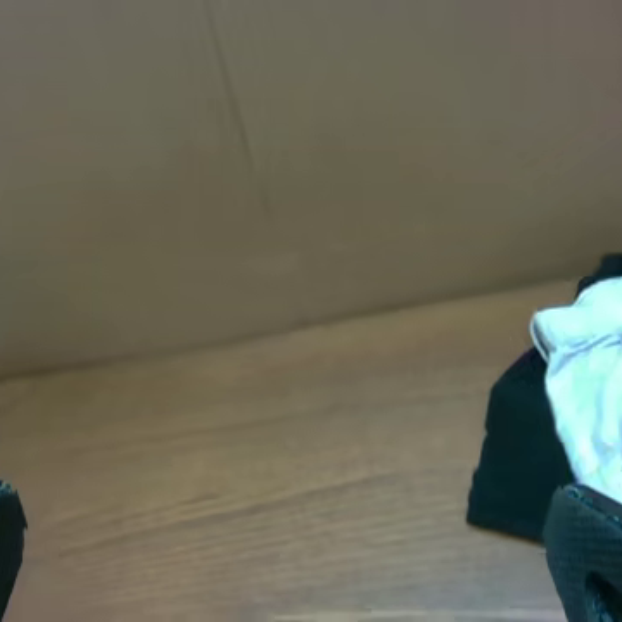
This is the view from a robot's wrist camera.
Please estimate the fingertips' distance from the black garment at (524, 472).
40.5 cm

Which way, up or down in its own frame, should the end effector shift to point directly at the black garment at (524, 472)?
down

